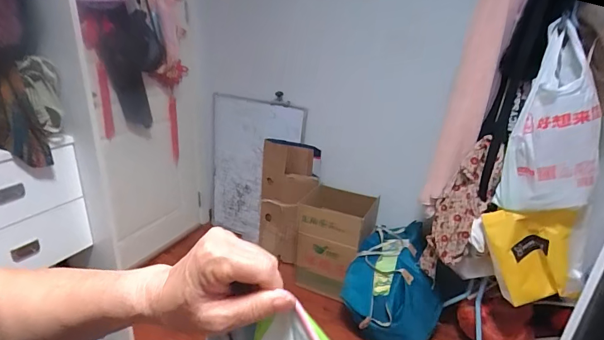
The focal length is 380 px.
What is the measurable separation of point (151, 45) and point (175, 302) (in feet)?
6.212

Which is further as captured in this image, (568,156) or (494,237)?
(494,237)

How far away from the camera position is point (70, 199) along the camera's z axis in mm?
1119

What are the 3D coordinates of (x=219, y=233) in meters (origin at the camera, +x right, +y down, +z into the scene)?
(-0.063, 0.049, 0.283)

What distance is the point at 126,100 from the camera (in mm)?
2026

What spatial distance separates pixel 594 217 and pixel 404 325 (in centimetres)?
71.6

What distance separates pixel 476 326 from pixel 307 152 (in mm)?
1084

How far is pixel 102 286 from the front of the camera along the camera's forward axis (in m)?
0.312

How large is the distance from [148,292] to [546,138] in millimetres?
1187

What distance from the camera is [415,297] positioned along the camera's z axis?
4.599 feet

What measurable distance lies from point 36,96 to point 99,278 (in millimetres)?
922

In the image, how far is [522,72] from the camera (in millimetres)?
1223

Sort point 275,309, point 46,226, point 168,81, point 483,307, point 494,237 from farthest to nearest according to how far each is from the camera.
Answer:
point 168,81
point 483,307
point 494,237
point 46,226
point 275,309

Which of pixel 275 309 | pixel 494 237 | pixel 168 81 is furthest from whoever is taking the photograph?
pixel 168 81

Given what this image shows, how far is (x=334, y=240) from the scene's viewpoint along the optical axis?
5.768ft

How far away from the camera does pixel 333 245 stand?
173.0 centimetres

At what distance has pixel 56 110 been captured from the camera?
1.032 metres

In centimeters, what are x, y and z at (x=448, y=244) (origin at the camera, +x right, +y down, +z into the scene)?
(51.6, 26.4, 134.6)

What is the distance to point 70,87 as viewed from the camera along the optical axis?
3.432 feet

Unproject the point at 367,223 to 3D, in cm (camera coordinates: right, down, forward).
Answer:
(31.9, 26.1, 184.3)

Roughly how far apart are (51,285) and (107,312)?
0.071m

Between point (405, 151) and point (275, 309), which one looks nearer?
point (275, 309)

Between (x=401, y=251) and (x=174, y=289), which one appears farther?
(x=401, y=251)
